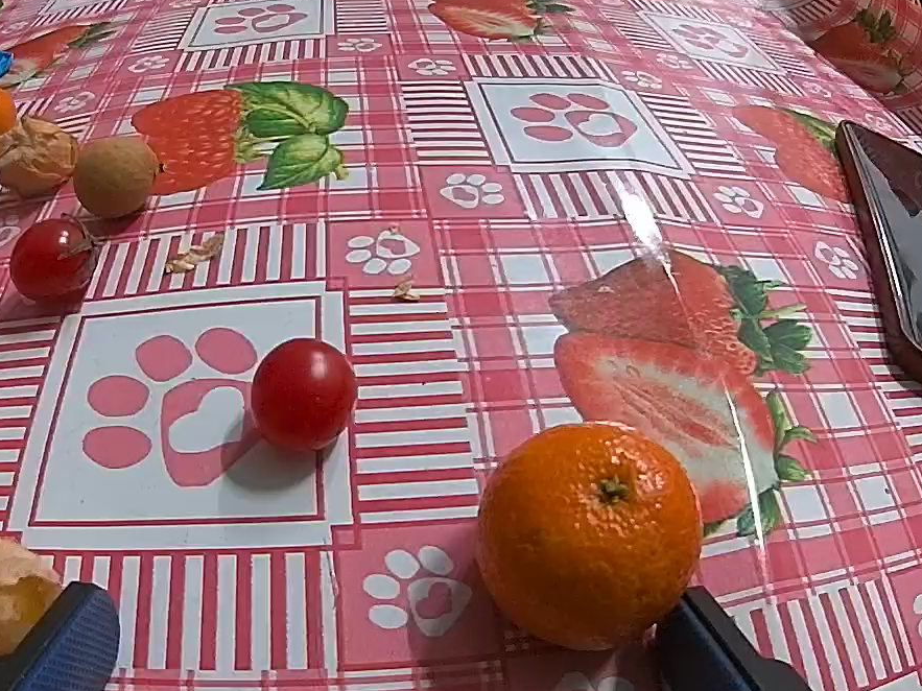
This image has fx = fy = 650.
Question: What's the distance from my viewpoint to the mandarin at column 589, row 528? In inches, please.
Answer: approximately 4 inches

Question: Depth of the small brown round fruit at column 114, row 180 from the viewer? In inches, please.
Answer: approximately 7 inches

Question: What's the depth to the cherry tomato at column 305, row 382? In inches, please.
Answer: approximately 5 inches

